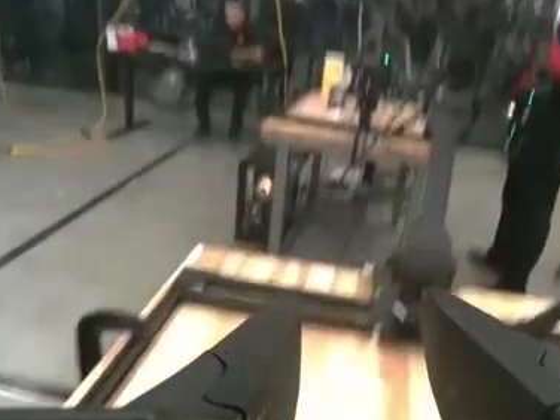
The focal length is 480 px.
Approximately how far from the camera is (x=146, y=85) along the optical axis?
466.1 cm

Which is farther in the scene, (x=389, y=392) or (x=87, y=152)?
(x=87, y=152)

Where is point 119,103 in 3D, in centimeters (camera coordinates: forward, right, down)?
(476.0, -150.5, -101.0)

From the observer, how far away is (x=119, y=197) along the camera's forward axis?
3.222 meters

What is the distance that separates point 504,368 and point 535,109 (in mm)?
1936

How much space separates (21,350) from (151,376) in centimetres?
151.8

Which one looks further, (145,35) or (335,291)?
(145,35)

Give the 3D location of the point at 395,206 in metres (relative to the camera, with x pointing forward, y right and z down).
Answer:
(3.046, 0.744, -0.024)

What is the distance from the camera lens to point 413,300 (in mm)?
683

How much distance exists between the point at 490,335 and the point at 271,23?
163.43 inches

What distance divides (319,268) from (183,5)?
4.022 metres

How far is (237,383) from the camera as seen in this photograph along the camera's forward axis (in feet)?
0.210

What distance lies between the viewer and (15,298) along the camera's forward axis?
215.8 centimetres

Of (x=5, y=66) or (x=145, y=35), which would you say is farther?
(x=5, y=66)

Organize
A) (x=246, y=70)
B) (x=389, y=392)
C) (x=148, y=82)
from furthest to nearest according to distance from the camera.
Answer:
(x=148, y=82)
(x=246, y=70)
(x=389, y=392)

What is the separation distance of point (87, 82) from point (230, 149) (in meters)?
1.691

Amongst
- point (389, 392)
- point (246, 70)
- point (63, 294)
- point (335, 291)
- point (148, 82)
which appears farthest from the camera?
point (148, 82)

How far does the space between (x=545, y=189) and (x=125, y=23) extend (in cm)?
385.4

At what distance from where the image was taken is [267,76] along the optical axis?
388.5 cm

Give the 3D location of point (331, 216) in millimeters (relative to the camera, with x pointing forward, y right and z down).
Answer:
(2845, 310, 40)

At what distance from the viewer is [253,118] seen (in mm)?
4305

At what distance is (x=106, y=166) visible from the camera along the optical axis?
3.713 meters

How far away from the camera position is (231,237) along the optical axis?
2.819 meters
